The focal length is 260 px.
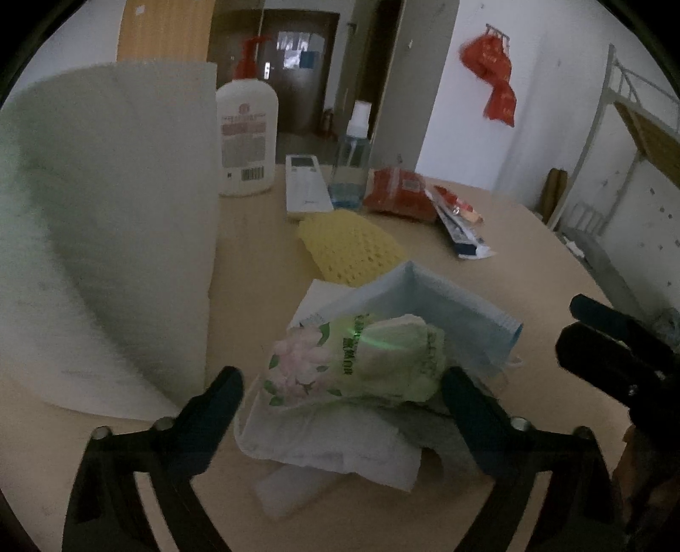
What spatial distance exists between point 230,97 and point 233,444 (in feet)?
0.998

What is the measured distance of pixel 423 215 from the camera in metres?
0.291

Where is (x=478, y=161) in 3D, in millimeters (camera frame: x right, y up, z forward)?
(946, 920, 1446)

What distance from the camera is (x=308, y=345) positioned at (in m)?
0.106

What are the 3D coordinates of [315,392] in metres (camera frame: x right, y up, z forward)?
(-0.010, -0.041, 0.105)

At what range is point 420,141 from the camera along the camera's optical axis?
52.73 inches

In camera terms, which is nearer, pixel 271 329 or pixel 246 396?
pixel 246 396

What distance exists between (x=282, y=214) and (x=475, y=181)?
180.9 cm

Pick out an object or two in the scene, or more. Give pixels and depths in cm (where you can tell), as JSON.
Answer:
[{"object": "blue face mask", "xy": [441, 306], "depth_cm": 14.7}, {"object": "yellow foam net", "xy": [348, 246]}, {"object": "clear spray bottle", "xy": [350, 165]}, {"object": "beige table", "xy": [488, 263], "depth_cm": 27.4}, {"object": "big white paper roll", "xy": [106, 237]}, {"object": "white pump bottle", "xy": [246, 136], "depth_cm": 23.5}]

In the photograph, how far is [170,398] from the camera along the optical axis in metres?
0.090

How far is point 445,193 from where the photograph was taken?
31.6cm

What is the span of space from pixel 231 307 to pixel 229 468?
0.364 feet

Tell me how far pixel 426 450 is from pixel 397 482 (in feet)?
0.113

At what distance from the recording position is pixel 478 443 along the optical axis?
6.8 centimetres

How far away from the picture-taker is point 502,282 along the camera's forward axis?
25.4 cm

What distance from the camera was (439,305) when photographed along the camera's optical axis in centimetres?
14.8

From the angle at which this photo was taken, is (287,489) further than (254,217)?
No

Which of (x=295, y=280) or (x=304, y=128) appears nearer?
(x=295, y=280)
